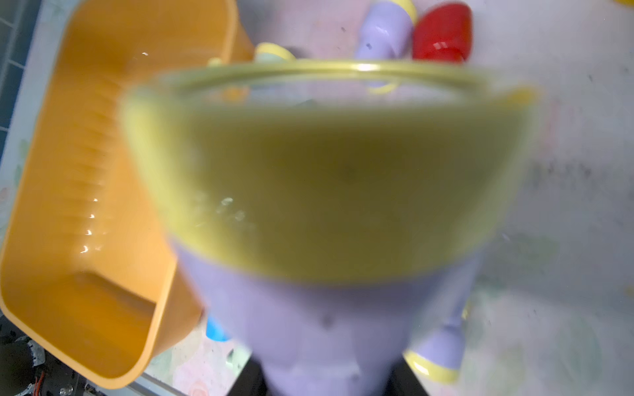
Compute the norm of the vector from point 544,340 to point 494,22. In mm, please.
258 millimetres
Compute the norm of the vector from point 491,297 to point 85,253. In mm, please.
478 millimetres
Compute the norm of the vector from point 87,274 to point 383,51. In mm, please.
439 millimetres
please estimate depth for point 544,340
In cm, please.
16.9 centimetres
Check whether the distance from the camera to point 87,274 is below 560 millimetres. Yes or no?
yes
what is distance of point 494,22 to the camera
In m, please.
0.206 metres
